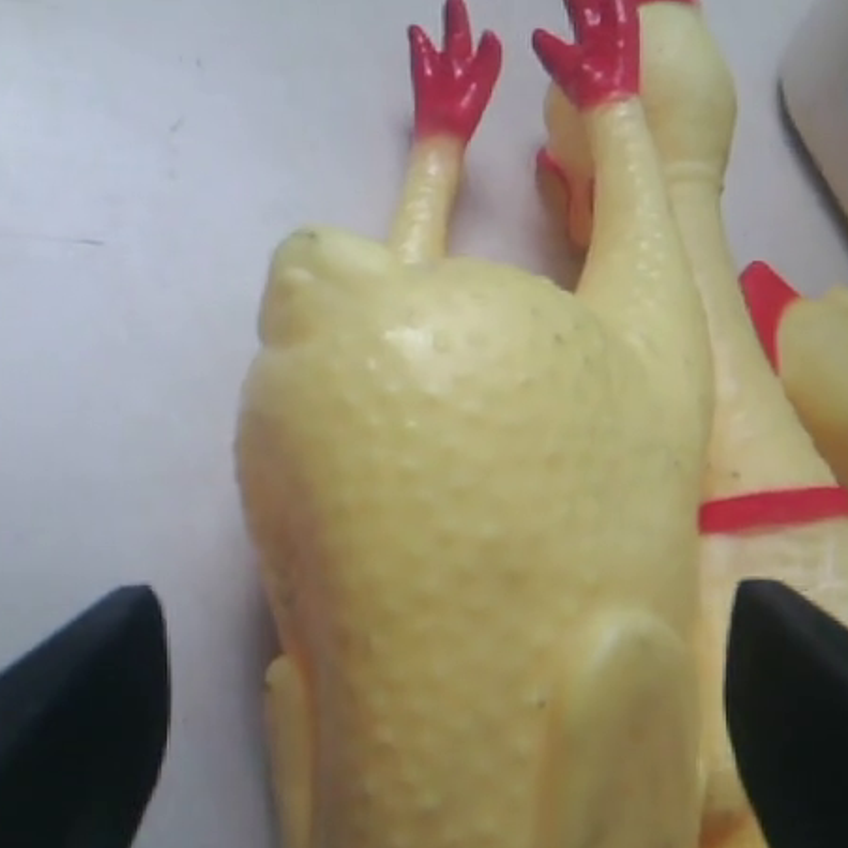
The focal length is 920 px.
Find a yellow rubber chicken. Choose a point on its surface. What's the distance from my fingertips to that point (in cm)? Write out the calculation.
Where the fingertips would meet: at (445, 646), depth ≈ 12.0 cm
Yellow rubber chicken: at (471, 449), depth ≈ 12.8 cm
Ahead = object depth − fingertip depth = 12.8 − 12.0 = 0.8 cm
Right of the fingertips ≈ 0.4 cm
Down from the fingertips ≈ -2.5 cm
Straight-line distance = √(ahead² + right² + down²) = √(0.8² + 0.4² + (-2.5)²) = 2.7 cm
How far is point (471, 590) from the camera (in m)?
0.124
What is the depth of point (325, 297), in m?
0.136
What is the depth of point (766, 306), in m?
0.252
